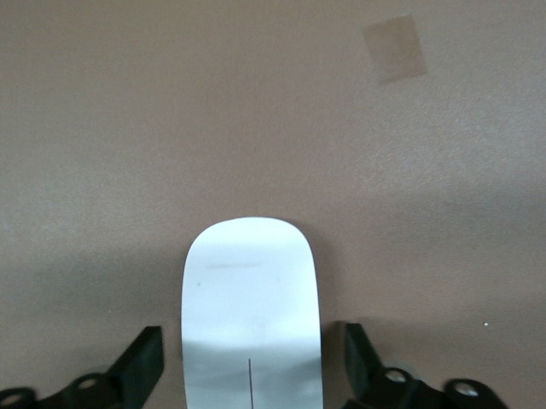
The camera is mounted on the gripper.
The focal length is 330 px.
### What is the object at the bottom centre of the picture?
It is a white computer mouse.

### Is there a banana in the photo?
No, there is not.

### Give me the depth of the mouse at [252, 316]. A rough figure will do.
6 in

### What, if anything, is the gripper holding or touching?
Nothing, as far as is visible.

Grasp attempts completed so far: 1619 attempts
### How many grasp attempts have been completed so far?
A total of 1619 grasp attempts have been completed so far.

